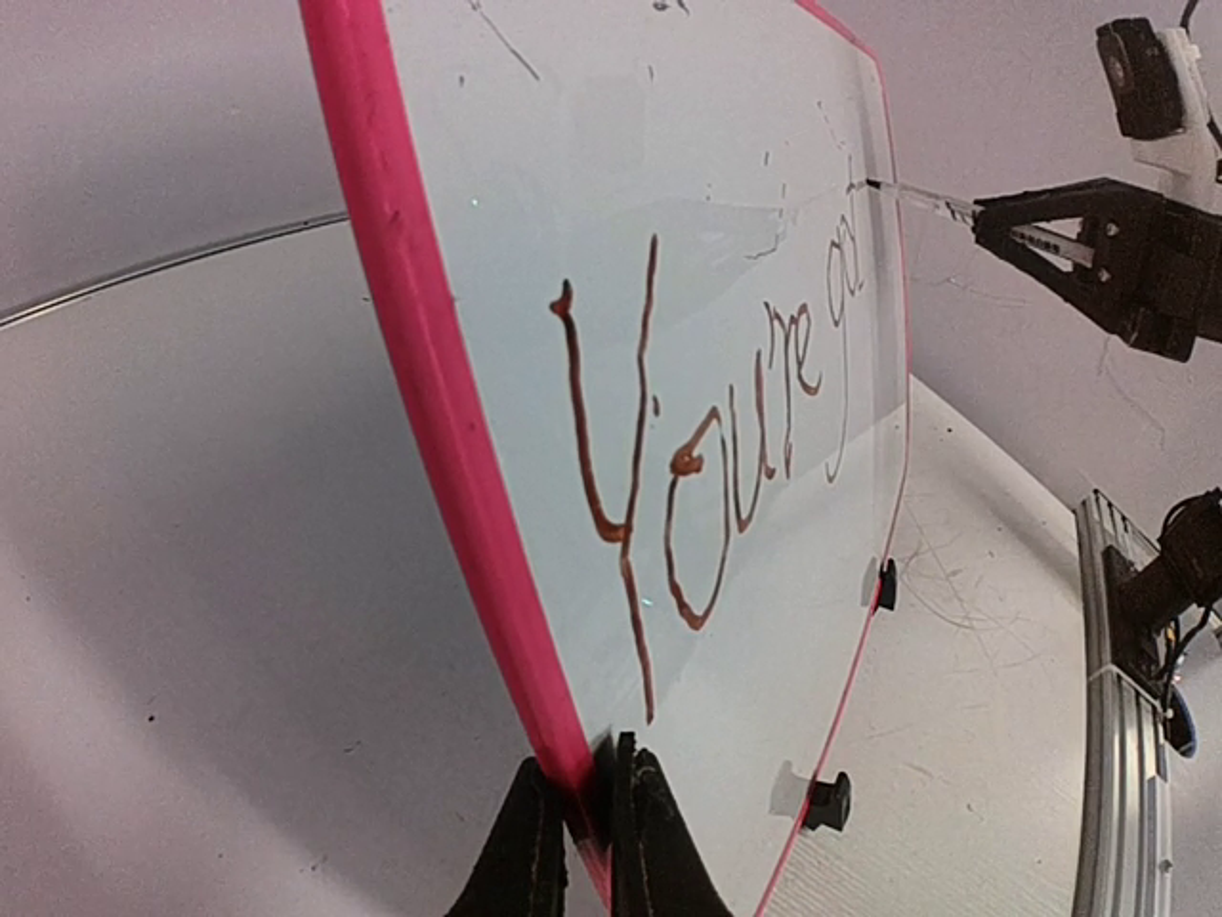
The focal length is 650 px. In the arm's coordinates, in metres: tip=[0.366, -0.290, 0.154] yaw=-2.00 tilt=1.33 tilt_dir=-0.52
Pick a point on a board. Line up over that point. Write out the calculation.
Board: pixel (631, 249)
Spot straight below the gripper: (596, 776)
Error right in the image: about -0.018 m, after correcting for the viewing angle (in raw pixels, the point is right of the landing spot)
Error up in the image: about 0.047 m
Image right, in the arm's axes = (cos(yaw), sin(yaw)) = (cos(-2.00), sin(-2.00)) = (-0.416, -0.909)
Image up, in the arm's axes = (-sin(yaw), cos(yaw)) = (0.909, -0.416)
Move = error right * image right + error up * image up = -0.018 * (-0.416, -0.909) + 0.047 * (0.909, -0.416) = (0.050, -0.003) m
New position = tip + move = (0.366, -0.290) + (0.050, -0.003) = (0.416, -0.293) m
Length of the move = sqrt(0.050^2 + (-0.003)^2) = 0.050 m
Lined up already (within 0.02 m)? 0.050 >= 0.02, so no
